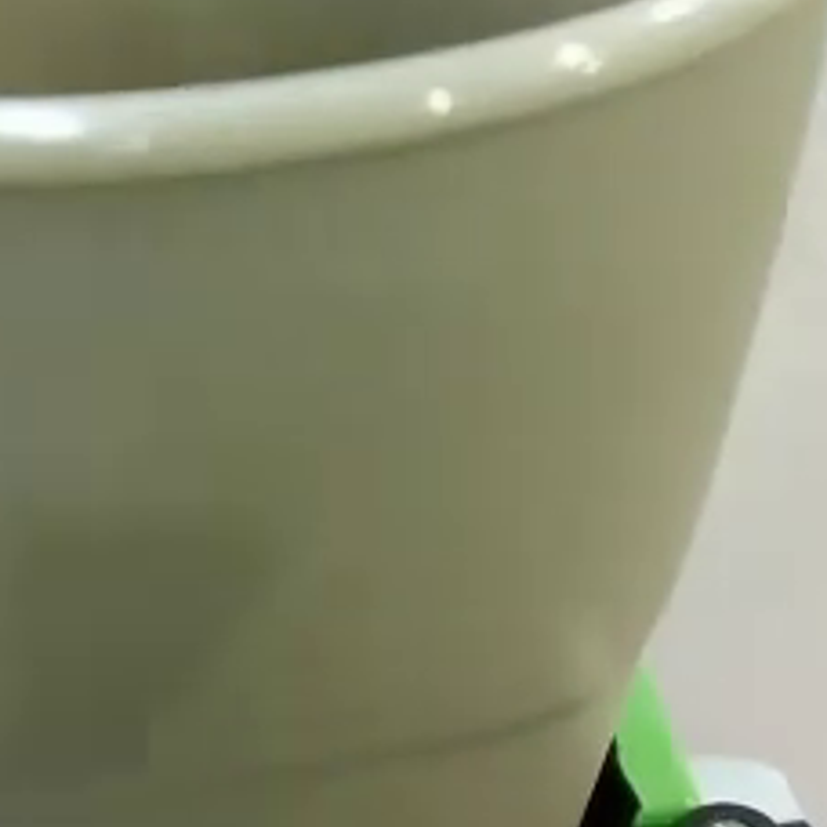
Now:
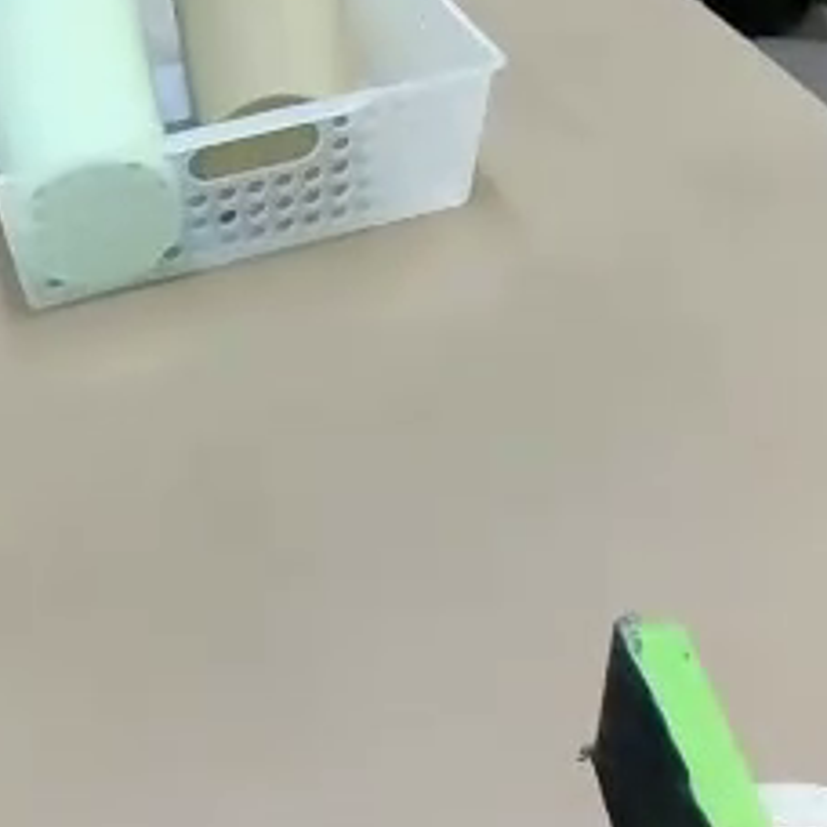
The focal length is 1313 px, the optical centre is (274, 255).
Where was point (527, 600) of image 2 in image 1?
out of view
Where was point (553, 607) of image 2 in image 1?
out of view
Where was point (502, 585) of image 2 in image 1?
out of view
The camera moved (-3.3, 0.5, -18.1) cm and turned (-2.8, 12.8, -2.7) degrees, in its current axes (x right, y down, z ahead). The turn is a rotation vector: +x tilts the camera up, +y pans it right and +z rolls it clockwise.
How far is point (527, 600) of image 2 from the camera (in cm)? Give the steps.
Match in image 1: out of view, so can't triangulate
Depth ≈ 39.6 cm
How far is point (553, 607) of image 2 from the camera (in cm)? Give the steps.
Match in image 1: out of view, so can't triangulate
Depth ≈ 39.3 cm
